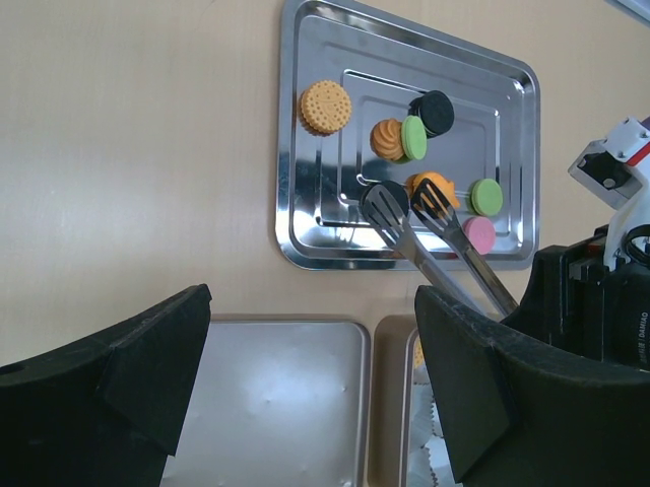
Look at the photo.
The sideways direction that takes the gripper away from the tray @ x=387, y=60 is left.
The correct sideways move for the gripper to line up with the orange cookie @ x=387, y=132 is to the right.
